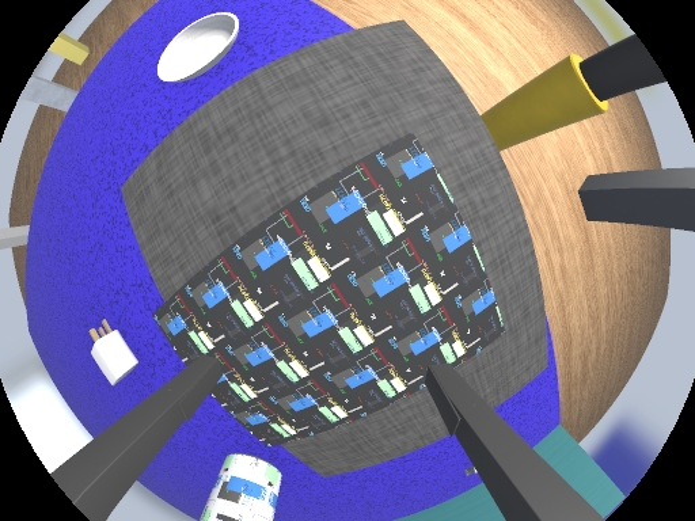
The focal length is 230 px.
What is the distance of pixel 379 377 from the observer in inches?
6.01

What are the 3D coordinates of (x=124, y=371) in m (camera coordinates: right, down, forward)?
(-0.228, 0.113, 0.132)

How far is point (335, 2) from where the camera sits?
56.4cm

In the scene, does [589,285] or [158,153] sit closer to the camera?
[158,153]

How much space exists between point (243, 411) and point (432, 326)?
176mm

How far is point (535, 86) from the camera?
17.8cm

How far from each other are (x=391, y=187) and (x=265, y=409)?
0.197m

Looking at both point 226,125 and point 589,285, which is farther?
point 589,285

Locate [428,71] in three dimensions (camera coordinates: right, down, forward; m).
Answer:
(0.063, -0.147, 0.126)

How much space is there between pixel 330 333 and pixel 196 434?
245 millimetres

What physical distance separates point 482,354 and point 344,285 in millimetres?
140

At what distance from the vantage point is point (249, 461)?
0.553 feet

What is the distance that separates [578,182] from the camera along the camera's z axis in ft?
2.365

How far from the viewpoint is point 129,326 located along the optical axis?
0.505 feet

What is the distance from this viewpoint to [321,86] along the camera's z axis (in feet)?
0.419

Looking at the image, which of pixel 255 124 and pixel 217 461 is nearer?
pixel 255 124

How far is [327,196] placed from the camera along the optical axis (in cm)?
13.2
